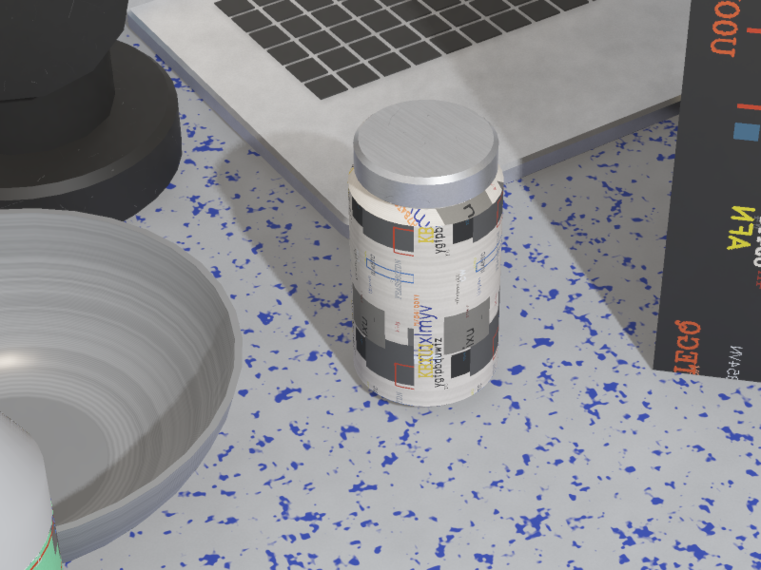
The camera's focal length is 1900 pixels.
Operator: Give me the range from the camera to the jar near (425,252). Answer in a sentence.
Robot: The jar near (425,252) lies at roughly 73.5 centimeters from the camera.
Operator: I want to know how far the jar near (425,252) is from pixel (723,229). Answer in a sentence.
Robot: Between the jar near (425,252) and pixel (723,229), the distance is 12.1 centimeters.
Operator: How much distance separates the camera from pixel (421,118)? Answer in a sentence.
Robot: The picture puts pixel (421,118) at a depth of 74.8 centimeters.
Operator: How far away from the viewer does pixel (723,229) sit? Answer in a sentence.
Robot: The distance from the camera to pixel (723,229) is 75.6 centimeters.
